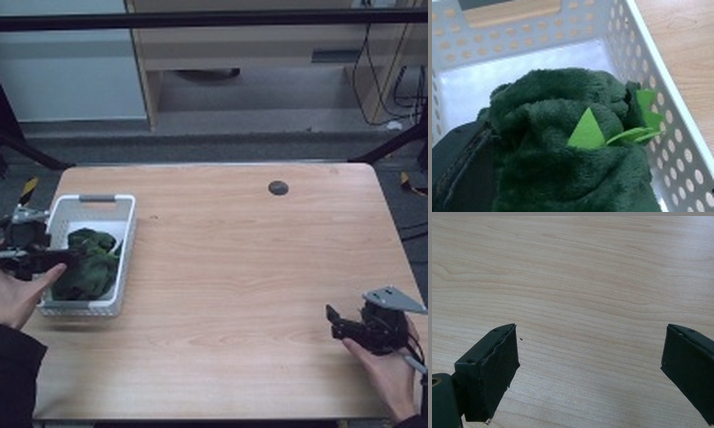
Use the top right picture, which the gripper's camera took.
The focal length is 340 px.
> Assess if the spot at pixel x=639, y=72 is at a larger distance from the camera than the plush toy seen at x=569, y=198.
yep
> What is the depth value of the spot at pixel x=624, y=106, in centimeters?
21.0cm
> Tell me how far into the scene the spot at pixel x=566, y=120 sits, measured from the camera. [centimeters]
16.2cm
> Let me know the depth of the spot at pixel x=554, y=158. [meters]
0.156m
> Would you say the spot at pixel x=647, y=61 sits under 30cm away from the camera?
yep
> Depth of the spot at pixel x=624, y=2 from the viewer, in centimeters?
25.7cm
